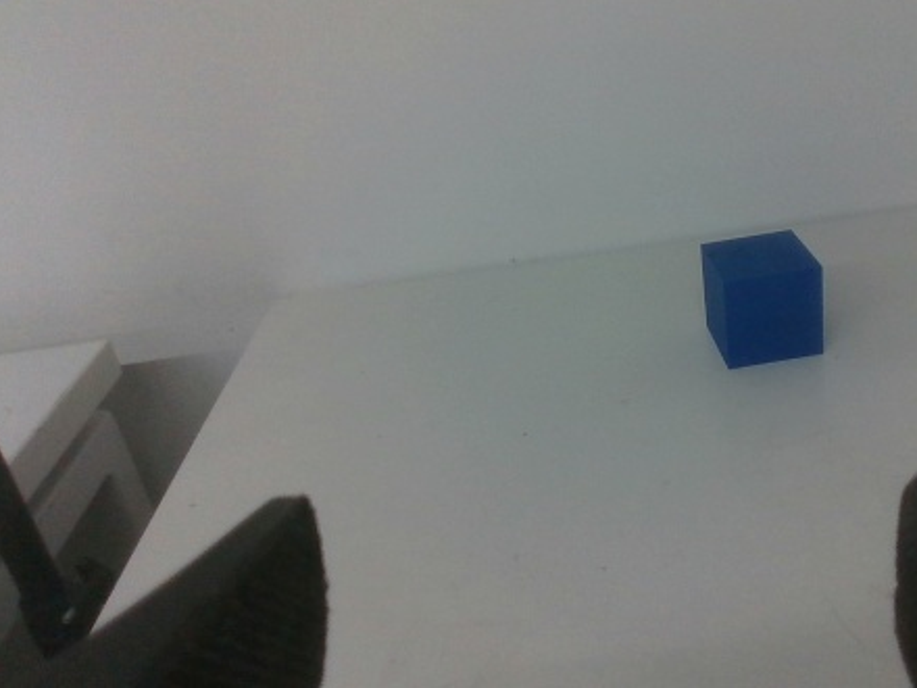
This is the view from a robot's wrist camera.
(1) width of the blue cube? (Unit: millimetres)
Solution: 61
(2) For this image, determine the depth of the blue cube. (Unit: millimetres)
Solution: 472
